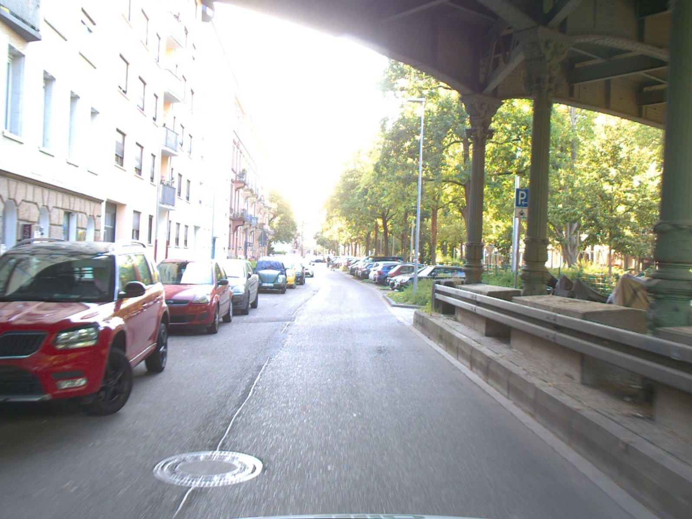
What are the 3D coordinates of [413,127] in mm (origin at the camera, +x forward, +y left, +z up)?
(28031, -2695, 5035)

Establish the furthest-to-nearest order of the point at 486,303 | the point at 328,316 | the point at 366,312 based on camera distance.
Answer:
the point at 366,312, the point at 328,316, the point at 486,303

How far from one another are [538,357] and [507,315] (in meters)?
1.27

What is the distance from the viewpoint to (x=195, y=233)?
161ft

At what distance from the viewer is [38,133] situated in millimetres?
17923

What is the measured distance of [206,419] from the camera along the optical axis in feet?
22.0

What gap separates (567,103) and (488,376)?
30.1 ft

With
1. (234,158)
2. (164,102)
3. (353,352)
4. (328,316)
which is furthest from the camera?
(234,158)

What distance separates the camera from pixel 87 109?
2207 centimetres

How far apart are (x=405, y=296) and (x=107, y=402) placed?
19.7 metres

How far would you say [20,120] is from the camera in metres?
16.9

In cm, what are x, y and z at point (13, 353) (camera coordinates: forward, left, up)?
(593, 285, -77)

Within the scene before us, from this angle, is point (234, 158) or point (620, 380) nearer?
point (620, 380)

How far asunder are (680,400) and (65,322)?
511 cm

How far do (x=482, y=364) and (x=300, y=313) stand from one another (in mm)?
11443

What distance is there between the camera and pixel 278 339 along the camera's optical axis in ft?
44.4

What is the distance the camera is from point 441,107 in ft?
87.5

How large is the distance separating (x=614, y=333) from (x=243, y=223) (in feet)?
217

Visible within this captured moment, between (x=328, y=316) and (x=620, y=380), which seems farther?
(x=328, y=316)

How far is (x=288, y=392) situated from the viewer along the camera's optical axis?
26.3ft

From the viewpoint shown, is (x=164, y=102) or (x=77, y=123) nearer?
(x=77, y=123)

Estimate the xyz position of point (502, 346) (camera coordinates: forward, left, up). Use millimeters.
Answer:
(9976, -2225, -1175)

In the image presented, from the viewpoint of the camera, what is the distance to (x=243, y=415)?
6920mm
